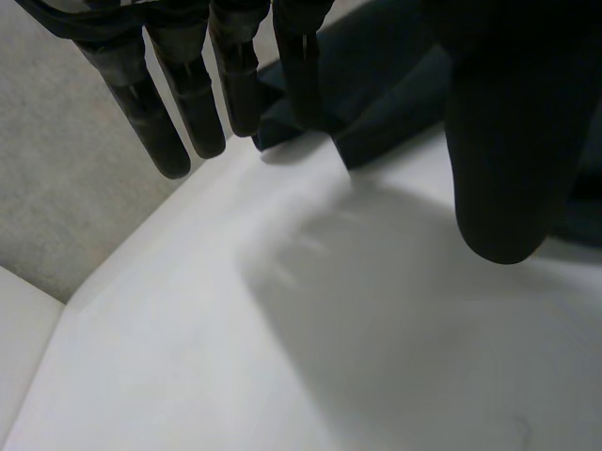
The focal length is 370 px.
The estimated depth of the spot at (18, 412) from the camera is 37.9 cm.
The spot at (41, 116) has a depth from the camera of 50.1 cm.
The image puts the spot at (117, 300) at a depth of 41.6 cm.
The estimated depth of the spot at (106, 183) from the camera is 55.4 cm.
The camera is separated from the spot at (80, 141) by 52.6 cm.
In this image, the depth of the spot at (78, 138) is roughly 52.4 cm.
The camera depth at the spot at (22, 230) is 53.2 cm.
